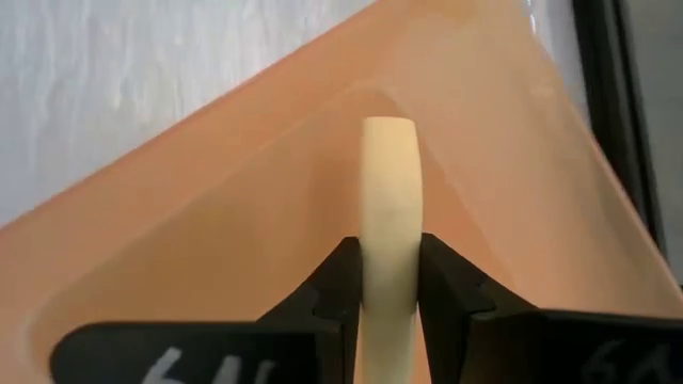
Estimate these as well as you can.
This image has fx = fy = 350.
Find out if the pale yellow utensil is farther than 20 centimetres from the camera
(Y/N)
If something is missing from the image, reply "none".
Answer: N
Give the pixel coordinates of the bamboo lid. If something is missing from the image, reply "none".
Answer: none
